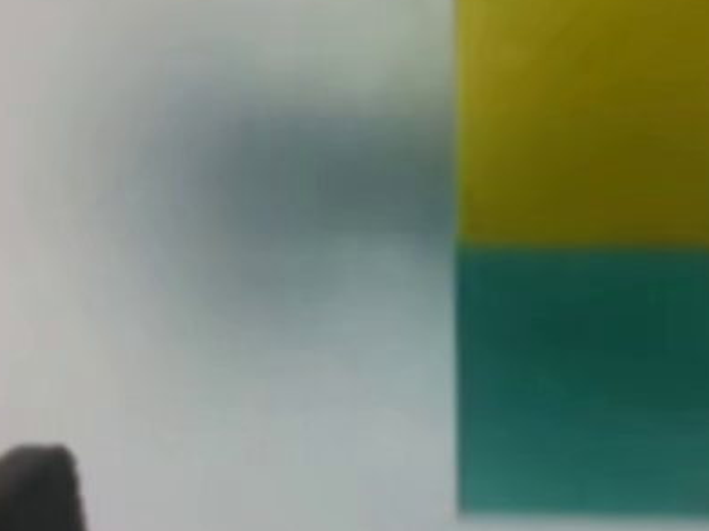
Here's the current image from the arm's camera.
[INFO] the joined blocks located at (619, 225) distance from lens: 13.5 cm
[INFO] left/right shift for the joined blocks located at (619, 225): right by 1.6 cm
